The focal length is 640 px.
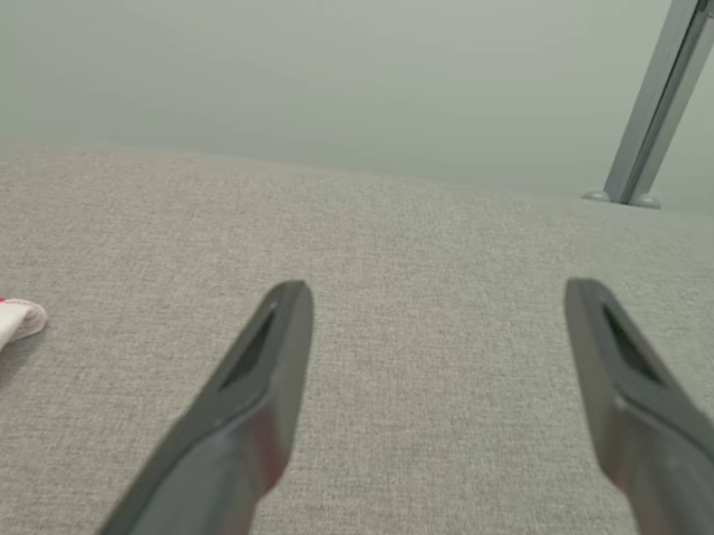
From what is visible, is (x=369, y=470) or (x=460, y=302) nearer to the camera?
(x=369, y=470)

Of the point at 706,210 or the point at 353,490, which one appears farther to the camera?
the point at 706,210

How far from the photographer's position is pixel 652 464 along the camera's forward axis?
68 mm

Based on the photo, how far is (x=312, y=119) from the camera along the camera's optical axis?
0.716m

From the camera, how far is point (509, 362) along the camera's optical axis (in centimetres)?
28.8

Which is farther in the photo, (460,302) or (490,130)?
(490,130)

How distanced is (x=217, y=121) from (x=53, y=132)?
0.178 meters

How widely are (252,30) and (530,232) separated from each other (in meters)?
0.408

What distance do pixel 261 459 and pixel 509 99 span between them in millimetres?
671

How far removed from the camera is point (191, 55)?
2.238 ft

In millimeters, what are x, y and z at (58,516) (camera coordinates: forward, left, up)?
(217, 95, -80)

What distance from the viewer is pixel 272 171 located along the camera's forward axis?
0.451 m

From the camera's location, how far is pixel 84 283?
31.5 centimetres

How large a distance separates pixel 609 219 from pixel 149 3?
50.0 cm

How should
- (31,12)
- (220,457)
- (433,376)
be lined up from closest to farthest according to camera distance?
(220,457) < (433,376) < (31,12)

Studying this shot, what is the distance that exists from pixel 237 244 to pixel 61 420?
0.132 meters

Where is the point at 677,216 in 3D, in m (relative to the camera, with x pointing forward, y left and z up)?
(0.448, -0.240, 0.038)

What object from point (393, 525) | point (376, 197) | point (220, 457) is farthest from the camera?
point (376, 197)

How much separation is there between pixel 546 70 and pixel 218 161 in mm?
396

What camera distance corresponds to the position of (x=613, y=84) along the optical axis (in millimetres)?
680

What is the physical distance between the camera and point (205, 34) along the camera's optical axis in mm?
669

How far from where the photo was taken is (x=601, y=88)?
683mm

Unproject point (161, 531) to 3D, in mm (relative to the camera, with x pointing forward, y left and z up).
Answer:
(69, 20, -27)
